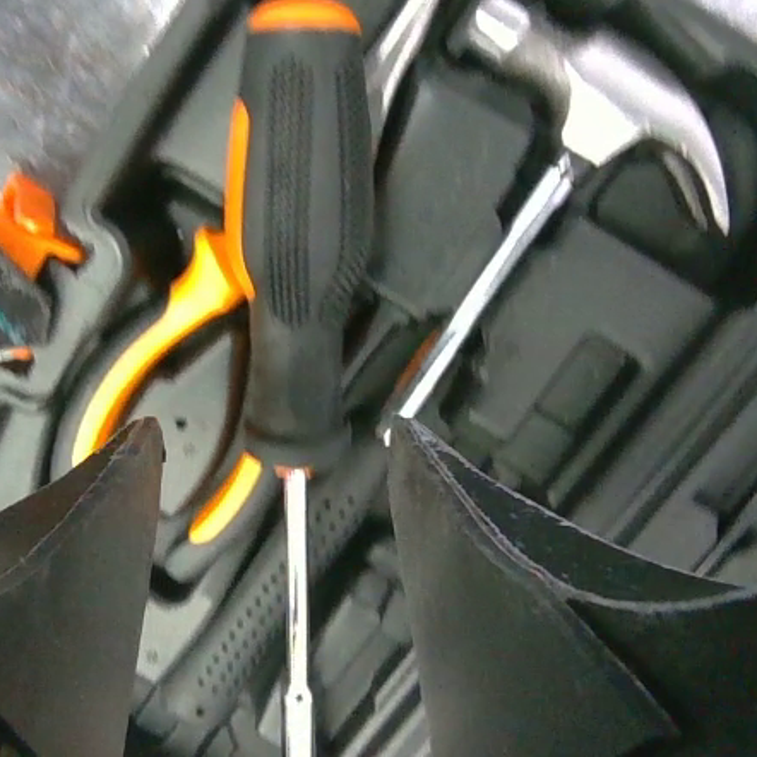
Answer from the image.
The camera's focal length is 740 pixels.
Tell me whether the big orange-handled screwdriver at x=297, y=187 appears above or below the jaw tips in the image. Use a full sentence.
The big orange-handled screwdriver at x=297, y=187 appears above the jaw tips in the image.
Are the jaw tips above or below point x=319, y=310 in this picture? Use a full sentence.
The jaw tips appear below point x=319, y=310 in the picture.
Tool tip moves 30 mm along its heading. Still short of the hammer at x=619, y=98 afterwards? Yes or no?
Yes
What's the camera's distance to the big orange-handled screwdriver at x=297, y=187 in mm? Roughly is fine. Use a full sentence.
The camera sees the big orange-handled screwdriver at x=297, y=187 at a depth of 146 mm.
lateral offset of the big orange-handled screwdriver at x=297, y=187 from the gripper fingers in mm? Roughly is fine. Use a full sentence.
For the fingers to line up with the big orange-handled screwdriver at x=297, y=187, the hand should shift 4 mm to the right.
